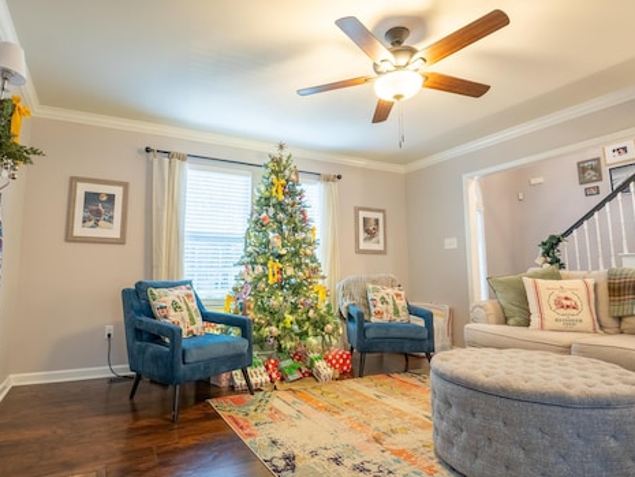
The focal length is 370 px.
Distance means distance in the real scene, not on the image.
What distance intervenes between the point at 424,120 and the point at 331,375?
264 centimetres

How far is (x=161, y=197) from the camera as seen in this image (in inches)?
140

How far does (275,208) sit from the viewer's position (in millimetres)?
3700

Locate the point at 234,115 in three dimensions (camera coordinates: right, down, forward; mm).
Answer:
(-825, -1200, 3550)

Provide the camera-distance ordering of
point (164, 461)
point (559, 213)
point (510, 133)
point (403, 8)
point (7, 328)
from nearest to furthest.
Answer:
point (164, 461), point (403, 8), point (7, 328), point (510, 133), point (559, 213)

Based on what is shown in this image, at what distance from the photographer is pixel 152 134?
3.68m

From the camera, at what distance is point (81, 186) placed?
10.9ft

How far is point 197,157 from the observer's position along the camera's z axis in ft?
12.8

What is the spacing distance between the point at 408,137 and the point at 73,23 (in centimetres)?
338

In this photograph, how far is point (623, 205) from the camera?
4827mm

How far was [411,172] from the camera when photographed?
17.8 feet

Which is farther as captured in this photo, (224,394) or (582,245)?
(582,245)

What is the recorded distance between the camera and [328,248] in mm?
4583

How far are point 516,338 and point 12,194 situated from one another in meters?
4.11

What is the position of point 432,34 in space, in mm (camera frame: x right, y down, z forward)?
(728, -1323, 2501)

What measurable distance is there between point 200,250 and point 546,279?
3265 millimetres

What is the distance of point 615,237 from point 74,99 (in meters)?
6.08

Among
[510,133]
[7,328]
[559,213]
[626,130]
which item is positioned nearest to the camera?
[7,328]

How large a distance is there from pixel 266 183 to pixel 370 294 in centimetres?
157

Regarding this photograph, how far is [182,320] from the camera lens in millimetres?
2852

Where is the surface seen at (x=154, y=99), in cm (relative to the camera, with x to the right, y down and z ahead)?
(-144, -123, 314)

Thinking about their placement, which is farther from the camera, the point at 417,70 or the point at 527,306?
the point at 527,306

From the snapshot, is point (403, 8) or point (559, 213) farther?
point (559, 213)
